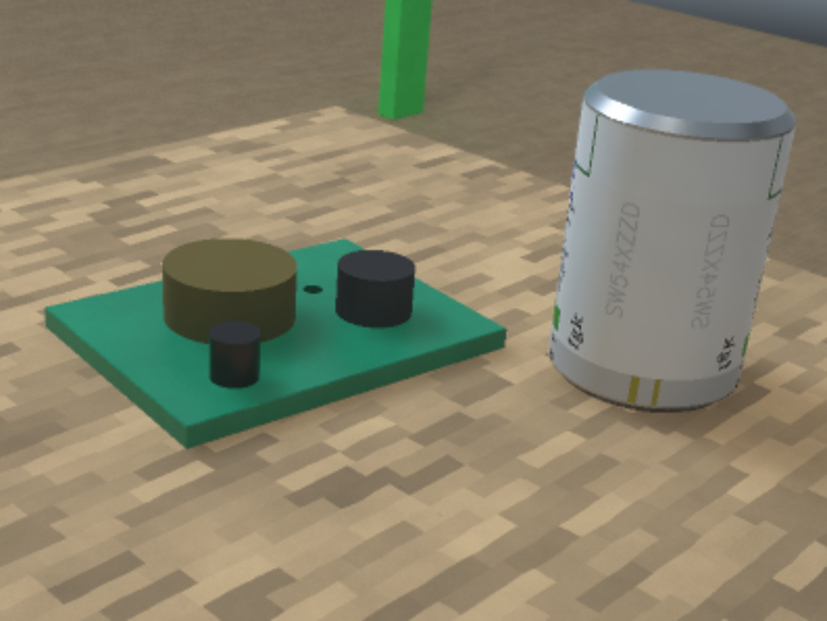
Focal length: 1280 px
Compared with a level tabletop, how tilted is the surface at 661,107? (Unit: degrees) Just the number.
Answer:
2
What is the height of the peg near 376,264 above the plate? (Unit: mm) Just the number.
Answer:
20
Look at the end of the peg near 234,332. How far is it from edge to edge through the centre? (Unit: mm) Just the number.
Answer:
18
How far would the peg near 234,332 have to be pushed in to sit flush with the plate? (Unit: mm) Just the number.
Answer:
17
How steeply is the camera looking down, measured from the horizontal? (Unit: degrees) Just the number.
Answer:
25
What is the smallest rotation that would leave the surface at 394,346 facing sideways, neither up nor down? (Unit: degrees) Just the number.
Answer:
90
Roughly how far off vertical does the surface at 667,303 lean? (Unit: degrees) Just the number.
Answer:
0
